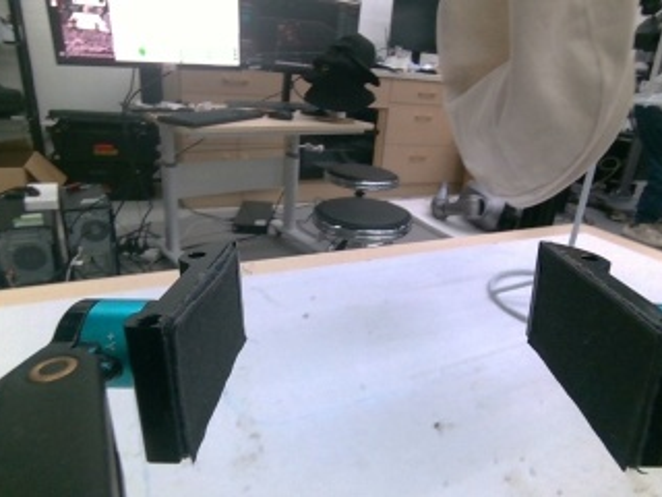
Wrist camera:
Do you have the desk in sight? Reply YES or NO.
YES.
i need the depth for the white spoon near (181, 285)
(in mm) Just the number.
White spoon not visible.
